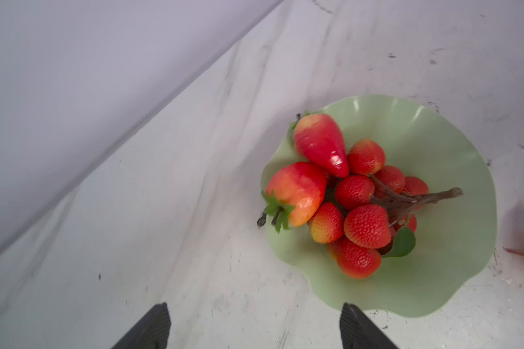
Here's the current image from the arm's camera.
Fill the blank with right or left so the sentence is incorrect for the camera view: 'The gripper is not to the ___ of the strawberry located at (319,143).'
left
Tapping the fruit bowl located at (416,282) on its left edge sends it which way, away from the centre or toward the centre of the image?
away from the centre
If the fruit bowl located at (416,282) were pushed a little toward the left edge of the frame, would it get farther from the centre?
no
